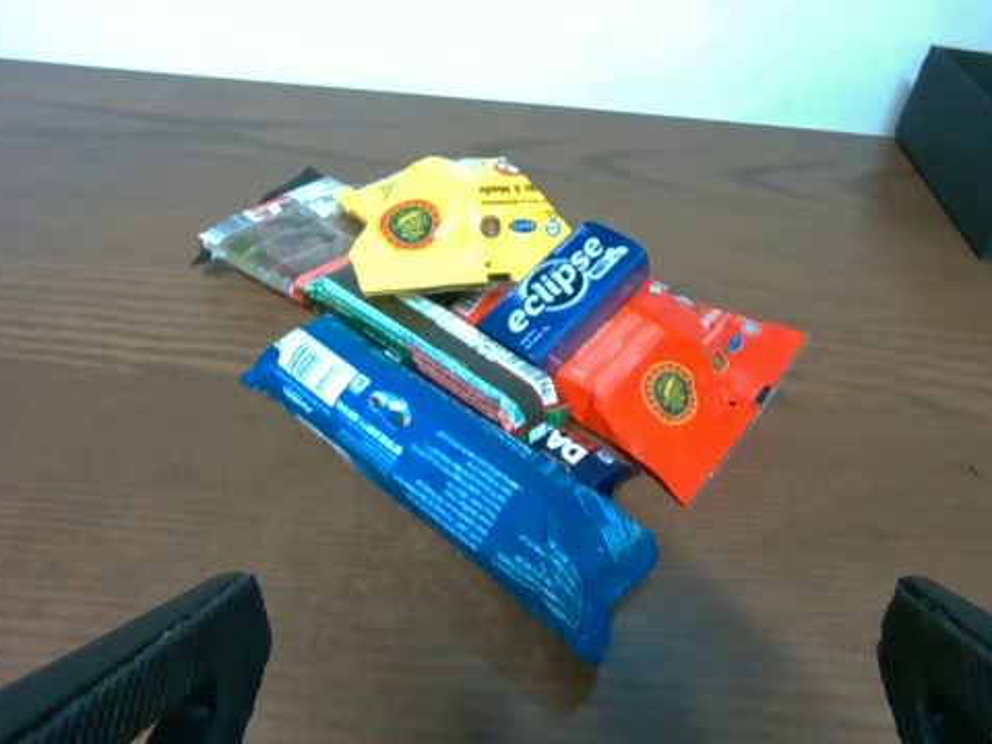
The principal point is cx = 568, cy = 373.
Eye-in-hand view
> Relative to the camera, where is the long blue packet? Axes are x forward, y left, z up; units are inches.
[9.3, 1.6, -1.6]
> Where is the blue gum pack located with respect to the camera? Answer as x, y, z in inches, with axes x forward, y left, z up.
[11.8, 0.2, 1.6]
